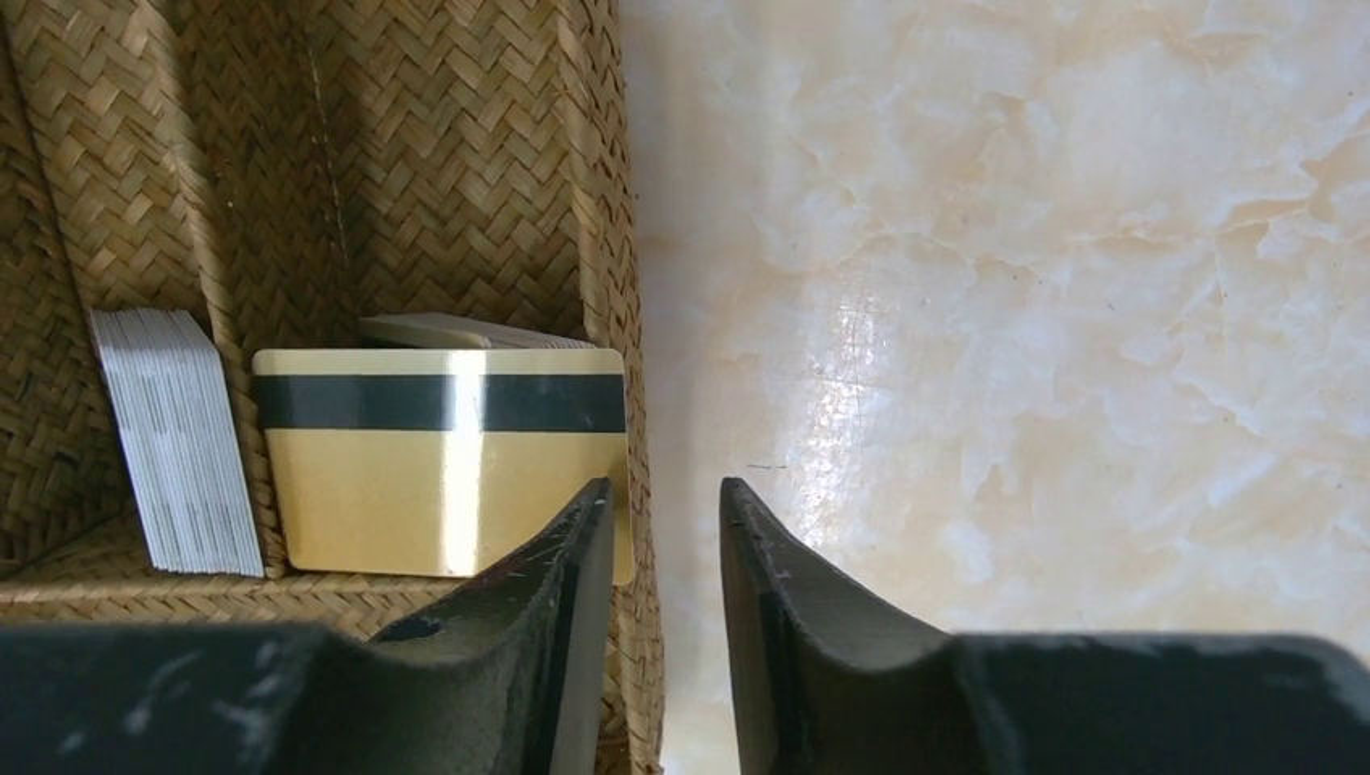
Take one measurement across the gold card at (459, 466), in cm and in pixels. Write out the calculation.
True size ≈ 8.2 cm
Opposite edges: (272, 466), (626, 466)
Size in pixels = 626 - 272 = 354 px
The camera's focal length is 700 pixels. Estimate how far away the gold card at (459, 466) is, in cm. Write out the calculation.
Distance = focal length * true size / size in pixels = 700 * 8.2 / 354 = 16.2 cm
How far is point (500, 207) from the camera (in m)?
0.199
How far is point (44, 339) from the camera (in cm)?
19.7
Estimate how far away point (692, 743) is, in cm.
25.1
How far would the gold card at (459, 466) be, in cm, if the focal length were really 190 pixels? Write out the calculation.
Distance = focal length * true size / size in pixels = 190 * 8.2 / 354 = 4.4 cm
